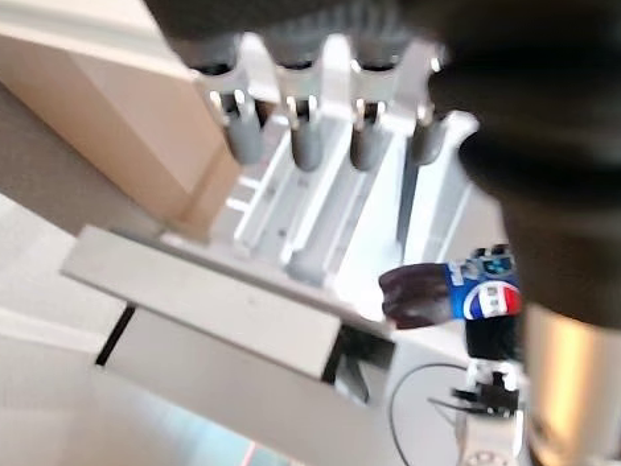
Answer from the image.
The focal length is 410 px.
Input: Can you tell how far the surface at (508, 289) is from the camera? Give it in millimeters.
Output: The surface at (508, 289) is at a depth of 359 mm.
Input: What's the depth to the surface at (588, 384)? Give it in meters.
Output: In camera coordinates, the surface at (588, 384) has a depth of 0.076 m.
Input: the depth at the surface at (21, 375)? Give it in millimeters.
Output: The surface at (21, 375) is at a depth of 1040 mm.
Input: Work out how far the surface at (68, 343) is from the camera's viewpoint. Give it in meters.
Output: In this image, the depth of the surface at (68, 343) is roughly 1.147 m.
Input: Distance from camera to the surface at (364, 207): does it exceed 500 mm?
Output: no
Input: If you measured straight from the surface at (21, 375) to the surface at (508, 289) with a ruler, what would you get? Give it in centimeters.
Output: Straight-line distance, the surface at (21, 375) to the surface at (508, 289): 114.5 cm.
